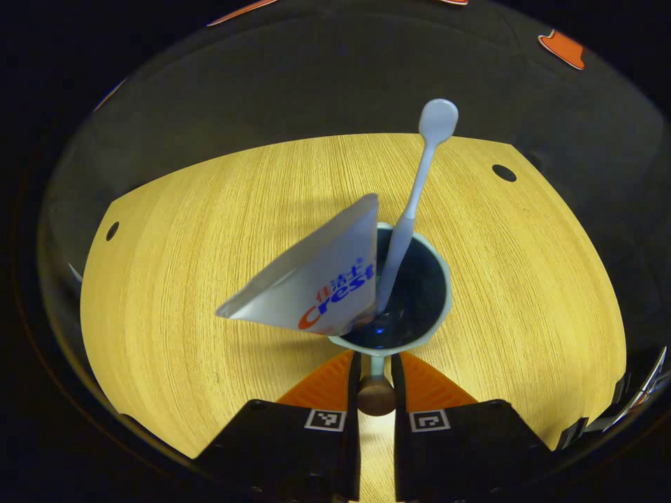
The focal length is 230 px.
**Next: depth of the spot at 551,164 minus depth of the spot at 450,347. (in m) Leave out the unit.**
0.130

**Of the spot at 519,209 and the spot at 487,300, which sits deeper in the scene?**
spot at 519,209

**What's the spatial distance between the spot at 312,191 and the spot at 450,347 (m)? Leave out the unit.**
0.291

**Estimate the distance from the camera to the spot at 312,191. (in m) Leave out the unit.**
0.313

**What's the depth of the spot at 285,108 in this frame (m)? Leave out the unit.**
0.305

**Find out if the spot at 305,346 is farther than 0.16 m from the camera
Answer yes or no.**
Yes

